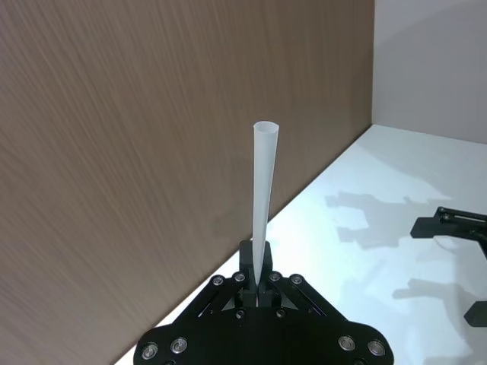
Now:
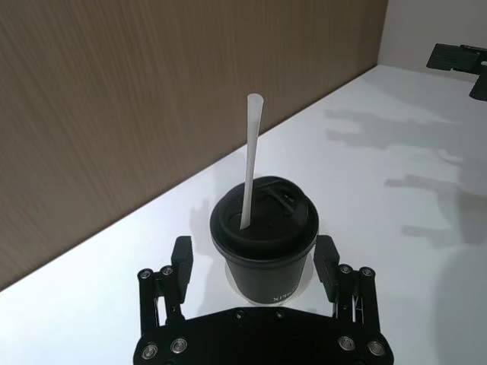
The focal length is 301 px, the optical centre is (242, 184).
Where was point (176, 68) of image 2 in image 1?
[186, 198]
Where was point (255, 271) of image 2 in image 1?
out of view
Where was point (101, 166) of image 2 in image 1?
[129, 292]
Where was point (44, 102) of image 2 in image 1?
[80, 260]
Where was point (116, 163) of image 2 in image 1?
[142, 286]
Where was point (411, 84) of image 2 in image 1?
[406, 147]
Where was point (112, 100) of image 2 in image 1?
[135, 240]
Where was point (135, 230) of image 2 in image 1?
hidden
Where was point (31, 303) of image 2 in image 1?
out of view
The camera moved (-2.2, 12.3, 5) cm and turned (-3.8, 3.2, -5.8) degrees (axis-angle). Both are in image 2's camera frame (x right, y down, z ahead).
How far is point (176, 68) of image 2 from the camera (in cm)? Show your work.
Same point in image 1: (186, 198)
Lens distortion: small
With the camera's turn undone = (186, 198) rotated by (3.8, -3.2, 5.8) degrees = (168, 171)
Disparity in y = 171 - 68 = 103 px
Pixels from centre = 171 - 184 = -13 px
Depth = (focal length * move down - pixels from centre * move ahead) / disparity = (301 * 12.3 - (-13) * 5) / 103 = (3702.3 - (-65)) / 103 = 3767.3 / 103 = 36.6 cm
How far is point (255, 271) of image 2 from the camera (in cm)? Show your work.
Same point in image 1: out of view, so can't triangulate
Estimated depth: about 22.4 cm
